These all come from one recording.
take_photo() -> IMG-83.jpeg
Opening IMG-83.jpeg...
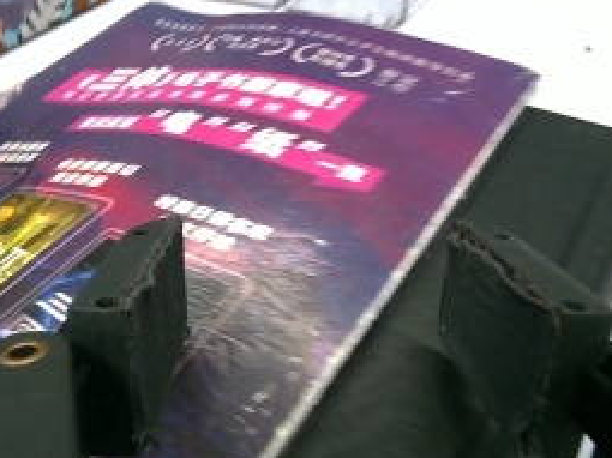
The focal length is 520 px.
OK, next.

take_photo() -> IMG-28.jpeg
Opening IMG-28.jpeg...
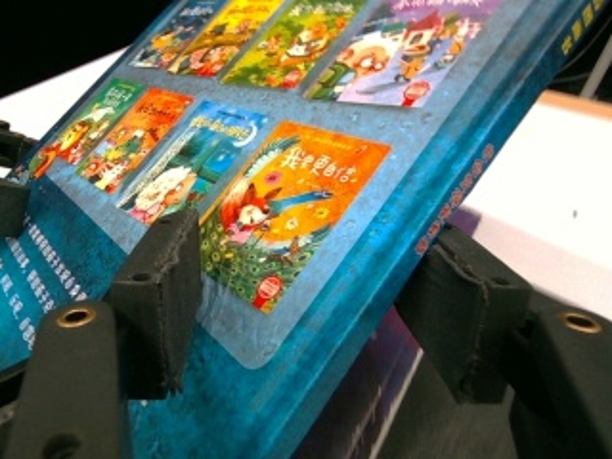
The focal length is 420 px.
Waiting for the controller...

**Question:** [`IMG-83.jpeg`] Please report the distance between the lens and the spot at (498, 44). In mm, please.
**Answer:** Estimated at 280 millimetres.

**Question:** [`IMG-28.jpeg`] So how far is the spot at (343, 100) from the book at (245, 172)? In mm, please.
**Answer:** ~33 millimetres

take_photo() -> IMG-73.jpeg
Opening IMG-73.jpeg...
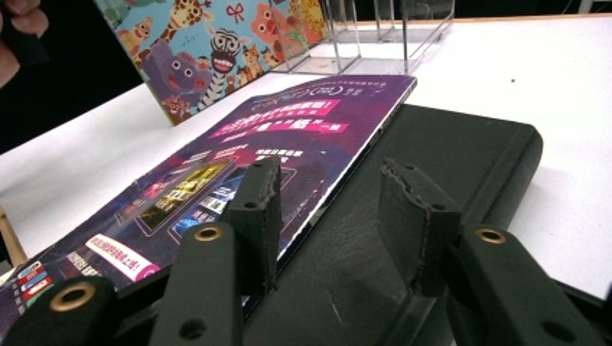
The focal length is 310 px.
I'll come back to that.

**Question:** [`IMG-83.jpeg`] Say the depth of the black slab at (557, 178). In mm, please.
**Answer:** Around 149 millimetres.

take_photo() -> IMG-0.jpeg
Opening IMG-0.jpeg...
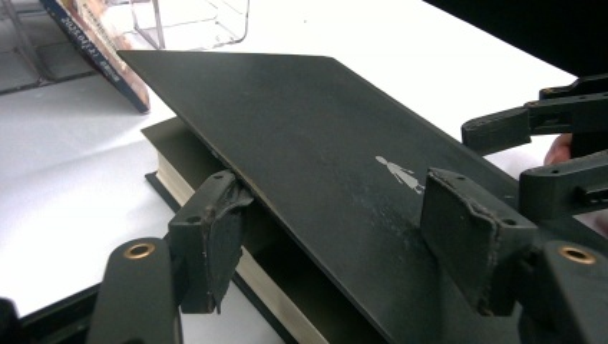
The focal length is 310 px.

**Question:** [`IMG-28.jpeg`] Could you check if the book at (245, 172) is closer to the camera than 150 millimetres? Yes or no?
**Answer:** yes

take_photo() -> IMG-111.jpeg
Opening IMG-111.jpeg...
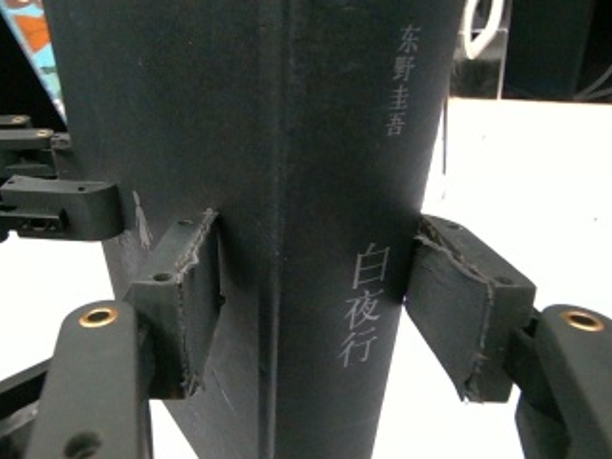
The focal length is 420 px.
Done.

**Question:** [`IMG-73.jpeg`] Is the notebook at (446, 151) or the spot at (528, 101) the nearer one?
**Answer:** The closer one is the notebook at (446, 151).

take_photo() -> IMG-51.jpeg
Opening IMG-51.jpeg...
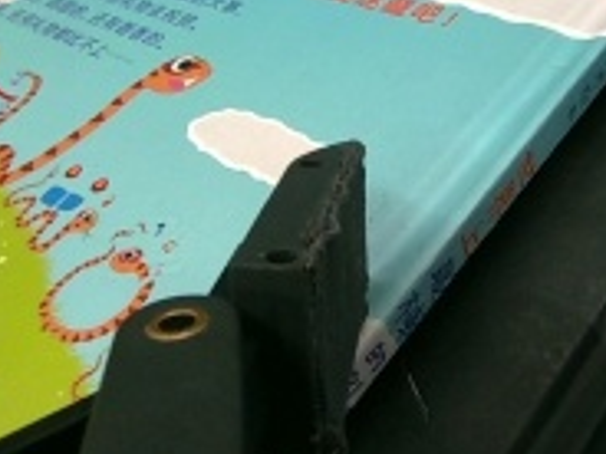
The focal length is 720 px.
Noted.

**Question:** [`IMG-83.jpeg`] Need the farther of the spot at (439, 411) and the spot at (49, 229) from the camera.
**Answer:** The spot at (49, 229), by depth.

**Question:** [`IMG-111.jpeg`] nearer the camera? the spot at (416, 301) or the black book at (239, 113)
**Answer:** Closer: the black book at (239, 113)

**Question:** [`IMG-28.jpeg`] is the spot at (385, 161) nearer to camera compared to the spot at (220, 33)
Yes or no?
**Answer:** yes

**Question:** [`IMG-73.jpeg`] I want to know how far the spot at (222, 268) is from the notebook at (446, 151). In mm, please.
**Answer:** roughly 145 millimetres

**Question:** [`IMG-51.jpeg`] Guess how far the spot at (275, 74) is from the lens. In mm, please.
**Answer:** The spot at (275, 74) sits about 155 millimetres away.

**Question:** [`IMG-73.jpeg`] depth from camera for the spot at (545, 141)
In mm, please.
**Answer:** The spot at (545, 141) sits about 210 millimetres away.

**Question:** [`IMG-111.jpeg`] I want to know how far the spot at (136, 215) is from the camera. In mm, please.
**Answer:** Depth: 145 millimetres.

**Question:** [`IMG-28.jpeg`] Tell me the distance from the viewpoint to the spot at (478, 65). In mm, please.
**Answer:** Maybe 96 millimetres.

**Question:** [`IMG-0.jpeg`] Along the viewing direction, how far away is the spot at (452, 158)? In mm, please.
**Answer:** That's 168 millimetres.

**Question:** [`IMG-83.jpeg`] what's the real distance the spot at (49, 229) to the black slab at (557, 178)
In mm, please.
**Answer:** I'd say 143 millimetres.

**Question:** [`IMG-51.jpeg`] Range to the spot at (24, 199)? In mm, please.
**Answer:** 148 millimetres.

